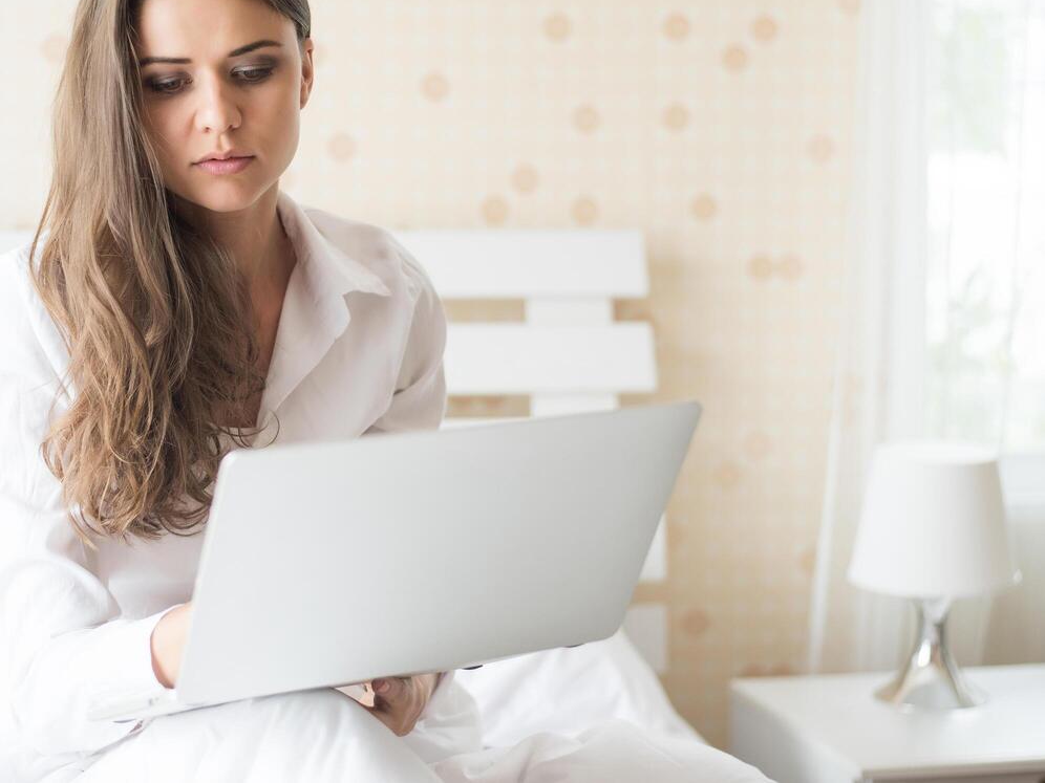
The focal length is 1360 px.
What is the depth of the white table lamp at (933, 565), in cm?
185.3
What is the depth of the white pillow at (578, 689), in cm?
168.8
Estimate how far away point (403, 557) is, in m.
0.828
